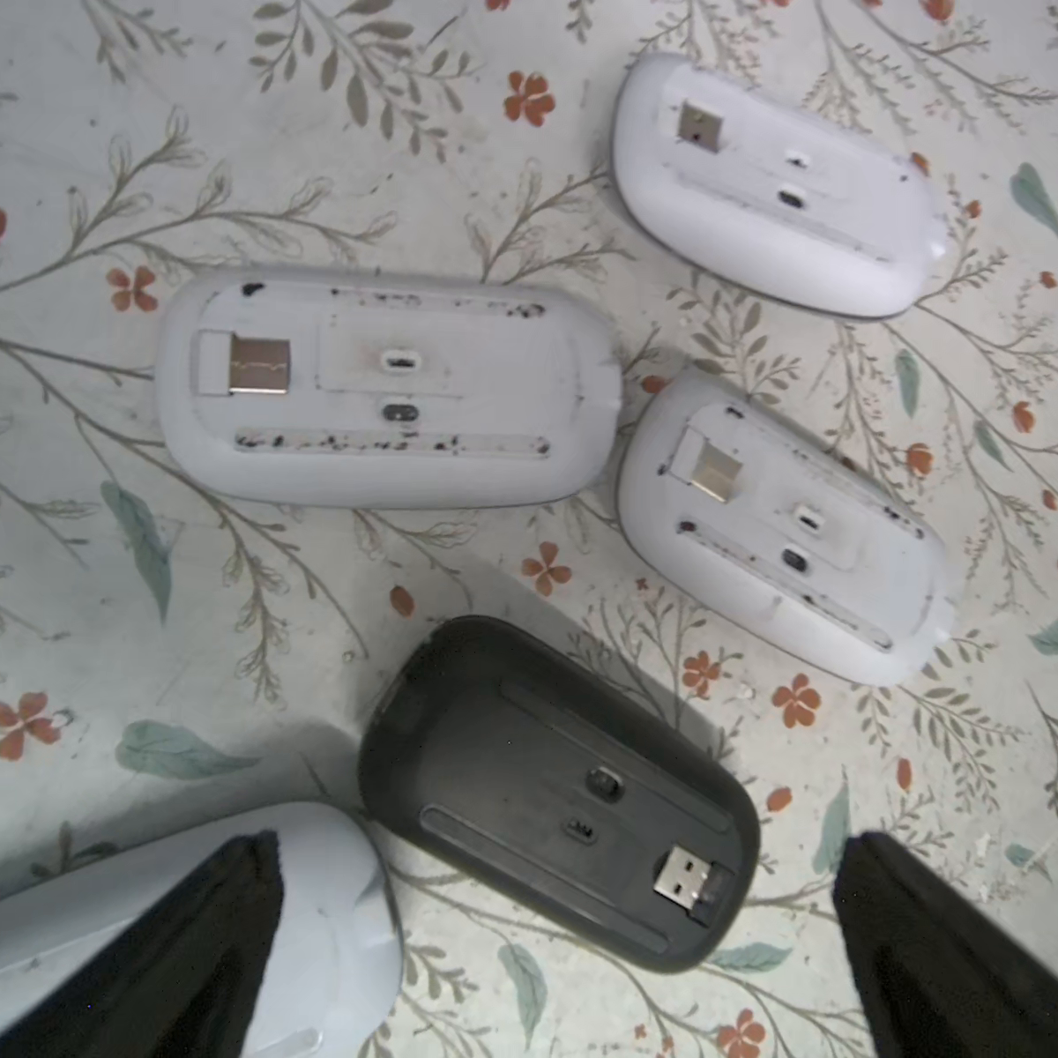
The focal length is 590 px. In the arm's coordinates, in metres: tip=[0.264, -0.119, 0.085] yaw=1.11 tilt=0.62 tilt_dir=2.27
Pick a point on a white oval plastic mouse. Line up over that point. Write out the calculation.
White oval plastic mouse: pixel (777, 538)
Going straight down, the gripper lands at: (494, 772)
Offset right in the picture ~ 0.081 m
Offset up in the picture ~ 0.053 m
Picture right, in the arm's axes = (cos(yaw), sin(yaw)) = (cos(1.11), sin(1.11)) = (0.445, 0.896)
Picture up, in the arm's axes = (-sin(yaw), cos(yaw)) = (-0.896, 0.445)
Move = offset right * picture right + offset up * picture up = 0.081 * (0.445, 0.896) + 0.053 * (-0.896, 0.445) = (-0.011, 0.096) m
Goal = tip + move = (0.264, -0.119) + (-0.011, 0.096) = (0.253, -0.023) m
Length of the move = sqrt((-0.011)**2 + 0.096**2) = 0.097 m
Already lined up (within 0.02 m)? 0.097 >= 0.02, so no
